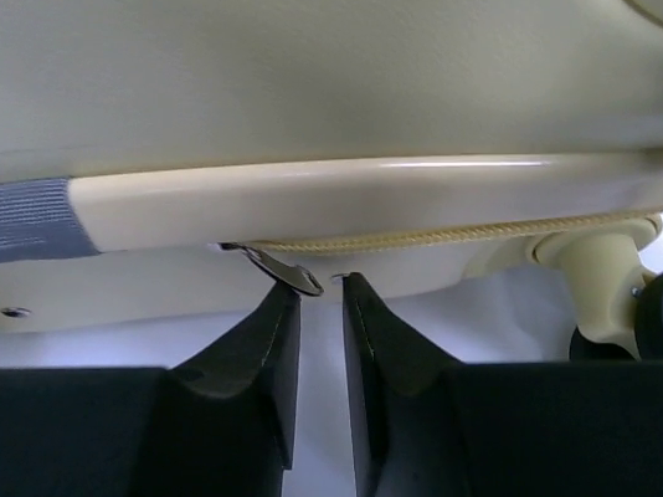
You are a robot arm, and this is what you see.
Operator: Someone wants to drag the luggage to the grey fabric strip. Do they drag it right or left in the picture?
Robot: left
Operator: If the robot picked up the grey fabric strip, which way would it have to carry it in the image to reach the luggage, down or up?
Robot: up
